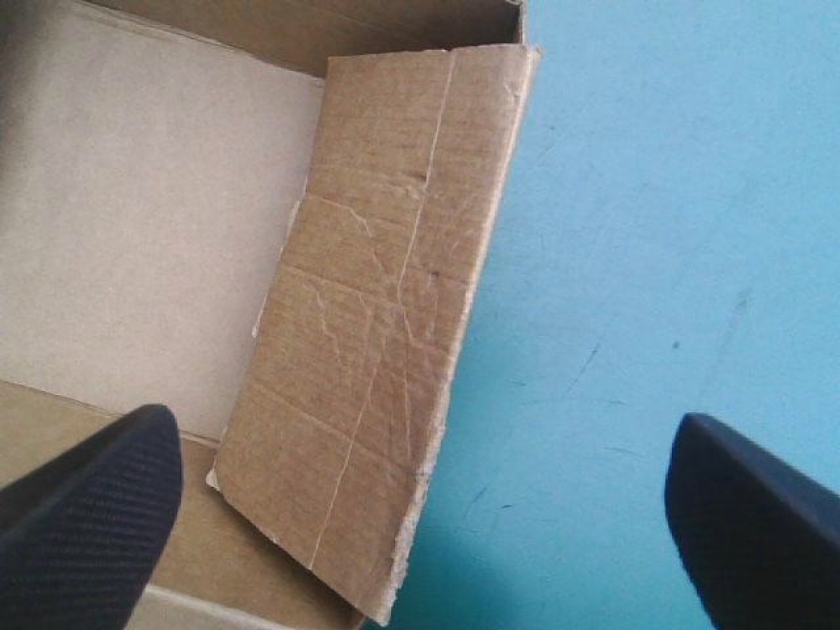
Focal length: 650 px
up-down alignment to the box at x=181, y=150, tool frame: Up 1.1 in
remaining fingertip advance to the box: 7.3 in
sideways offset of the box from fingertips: Left 4.2 in
